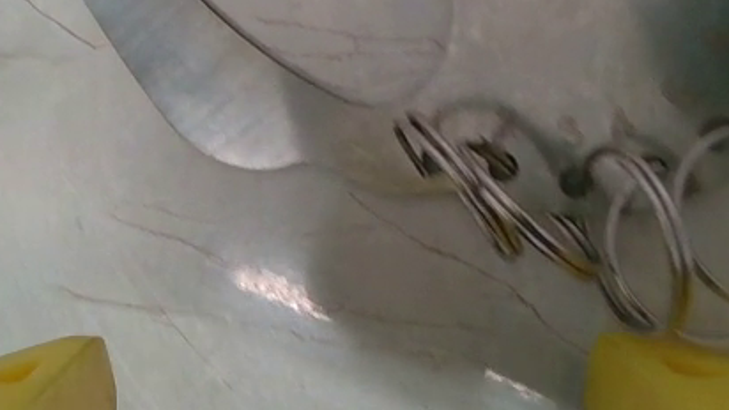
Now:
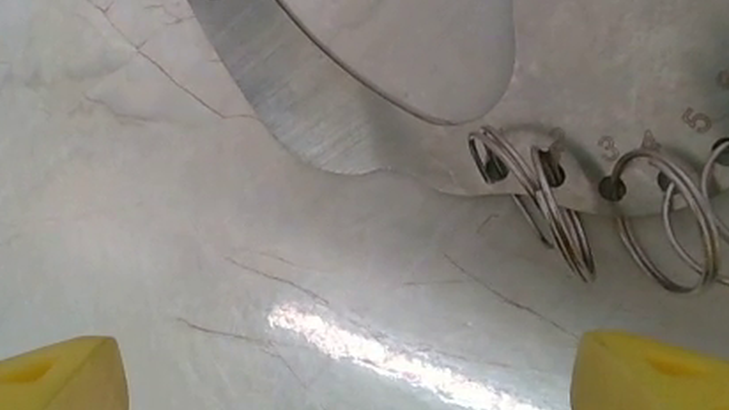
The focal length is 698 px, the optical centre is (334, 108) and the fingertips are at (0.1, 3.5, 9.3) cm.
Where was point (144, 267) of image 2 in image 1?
[19, 231]
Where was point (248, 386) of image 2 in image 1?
[141, 360]
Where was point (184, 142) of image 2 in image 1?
[53, 80]
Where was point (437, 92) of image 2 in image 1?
[342, 0]
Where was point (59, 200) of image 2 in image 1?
out of view
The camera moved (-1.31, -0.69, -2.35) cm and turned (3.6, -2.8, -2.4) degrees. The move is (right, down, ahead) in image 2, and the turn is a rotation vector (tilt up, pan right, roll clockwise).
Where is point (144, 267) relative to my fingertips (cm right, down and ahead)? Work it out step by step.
In image 1: (19, 231)
Lens distortion: small
Corrected for the turn = (19, 231) rotated by (-3.6, 2.8, 2.4) degrees = (50, 261)
Parallax in x = 50 − 144 = -94 px
Pixels from centre = 50 − 334 = -284 px
Depth = (focal length × move right − pixels from centre × move ahead) / parallax = (698 × (-1.31) − (-284) × (-2.35)) / (-94) = (-914.38 − 667.4) / (-94) = -1581.78 / (-94) = 16.8 cm
Right of the camera = (x − centre x) × depth / focal length = (144 − 334) × 16.8 / 698 = -4.6 cm
Down from the camera = (y − centre y) × depth / focal length = (267 − 108) × 16.8 / 698 = 3.8 cm
From the fingertips = (right, down, depth) − fingertips = (-4.6, 3.8, 16.8) − (0.1, 3.5, 9.3) = (-4.7, 0.3, 7.5) cm
Between the fingers? no
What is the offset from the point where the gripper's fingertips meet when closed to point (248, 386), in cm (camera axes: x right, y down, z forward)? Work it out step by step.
In image 1: (141, 360)
Lens distortion: small
Corrected for the turn = (141, 360) rotated by (-3.6, 2.8, 2.4) degrees = (162, 399)
Parallax in x = 162 − 248 = -86 px
Pixels from centre = 162 − 334 = -172 px
Depth = (focal length × move right − pixels from centre × move ahead) / parallax = (698 × (-1.31) − (-172) × (-2.35)) / (-86) = (-914.38 − 404.2) / (-86) = -1318.58 / (-86) = 15.3 cm
Right of the camera = (x − centre x) × depth / focal length = (248 − 334) × 15.3 / 698 = -1.9 cm
Down from the camera = (y − centre y) × depth / focal length = (386 − 108) × 15.3 / 698 = 6.1 cm
From the fingertips = (right, down, depth) − fingertips = (-1.9, 6.1, 15.3) − (0.1, 3.5, 9.3) = (-2.0, 2.6, 6.0) cm
Between the fingers? no
